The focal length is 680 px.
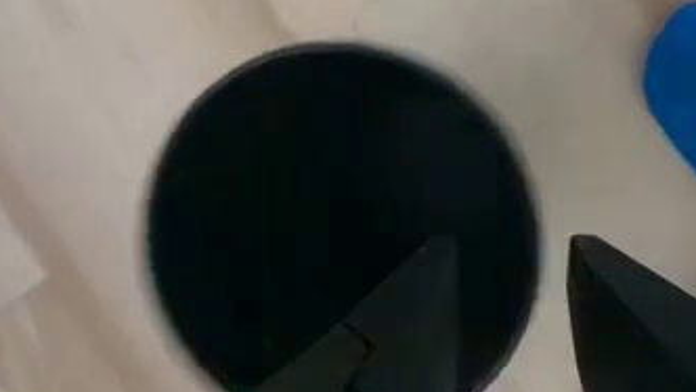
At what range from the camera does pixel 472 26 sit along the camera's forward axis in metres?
0.241

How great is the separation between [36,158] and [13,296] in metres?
0.057

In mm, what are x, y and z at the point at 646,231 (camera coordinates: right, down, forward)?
(110, 14, 238)

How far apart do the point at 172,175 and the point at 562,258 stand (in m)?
0.159

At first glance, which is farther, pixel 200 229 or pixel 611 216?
pixel 611 216

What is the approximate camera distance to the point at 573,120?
0.780 ft

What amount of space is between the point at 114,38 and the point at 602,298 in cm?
23.4

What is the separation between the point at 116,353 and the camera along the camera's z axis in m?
0.293

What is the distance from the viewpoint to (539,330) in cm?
25.3

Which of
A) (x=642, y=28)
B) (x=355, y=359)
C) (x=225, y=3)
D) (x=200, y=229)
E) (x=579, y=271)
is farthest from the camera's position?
(x=225, y=3)

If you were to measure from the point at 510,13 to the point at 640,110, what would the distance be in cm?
5.9

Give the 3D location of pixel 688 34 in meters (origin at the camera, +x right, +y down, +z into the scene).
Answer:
(0.115, -0.055, 0.213)

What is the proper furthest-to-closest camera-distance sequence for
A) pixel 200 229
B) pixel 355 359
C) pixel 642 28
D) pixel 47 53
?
pixel 47 53
pixel 642 28
pixel 200 229
pixel 355 359

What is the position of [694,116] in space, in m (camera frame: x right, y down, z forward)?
(0.121, -0.027, 0.220)

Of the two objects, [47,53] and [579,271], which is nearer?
[579,271]

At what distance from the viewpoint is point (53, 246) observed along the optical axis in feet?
0.959

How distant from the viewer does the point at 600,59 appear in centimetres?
23.2

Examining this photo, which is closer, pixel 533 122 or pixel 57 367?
pixel 533 122

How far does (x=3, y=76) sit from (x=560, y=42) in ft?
0.709

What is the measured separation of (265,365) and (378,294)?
5.9 centimetres

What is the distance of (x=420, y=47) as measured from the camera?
246mm

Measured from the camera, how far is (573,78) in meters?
0.236

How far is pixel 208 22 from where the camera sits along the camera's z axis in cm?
26.2
